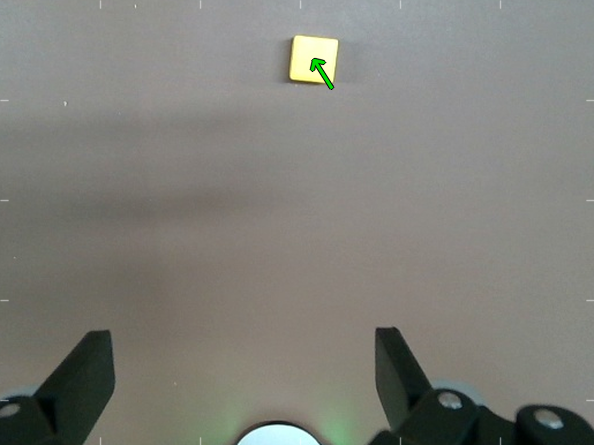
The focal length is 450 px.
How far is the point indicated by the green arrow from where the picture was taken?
About 52.7 cm

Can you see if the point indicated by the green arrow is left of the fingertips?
Nope

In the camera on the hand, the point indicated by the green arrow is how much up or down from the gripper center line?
15.0 cm up

